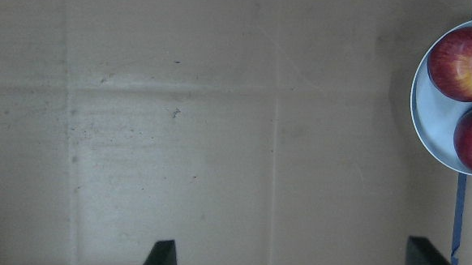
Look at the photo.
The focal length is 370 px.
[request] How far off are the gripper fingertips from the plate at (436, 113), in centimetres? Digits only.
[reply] 35.0
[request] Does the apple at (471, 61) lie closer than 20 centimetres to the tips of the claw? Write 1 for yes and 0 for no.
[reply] 0
